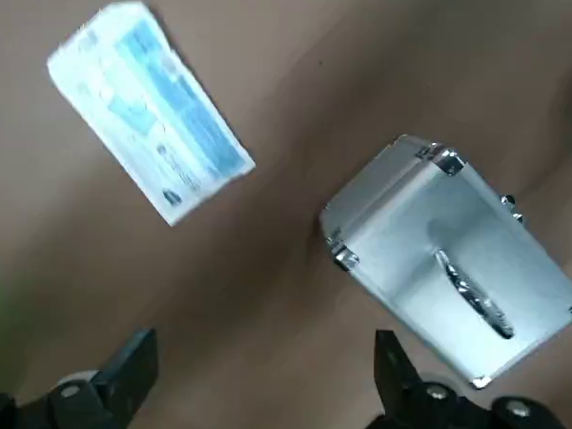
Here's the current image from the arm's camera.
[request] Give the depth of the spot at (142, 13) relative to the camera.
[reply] Along the camera's viewing axis, the spot at (142, 13) is 0.42 m out.
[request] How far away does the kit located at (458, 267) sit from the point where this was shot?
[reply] From the lens, the kit located at (458, 267) is about 0.37 m away.
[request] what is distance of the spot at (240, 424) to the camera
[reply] From where the picture was taken, the spot at (240, 424) is about 0.62 m away.
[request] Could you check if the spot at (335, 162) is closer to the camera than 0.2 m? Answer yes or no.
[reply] no
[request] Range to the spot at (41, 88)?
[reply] The spot at (41, 88) sits 0.45 m from the camera.
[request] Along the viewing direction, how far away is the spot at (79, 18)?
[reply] The depth at the spot at (79, 18) is 0.43 m.
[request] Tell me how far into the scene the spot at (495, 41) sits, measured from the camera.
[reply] The distance from the camera to the spot at (495, 41) is 0.45 m.
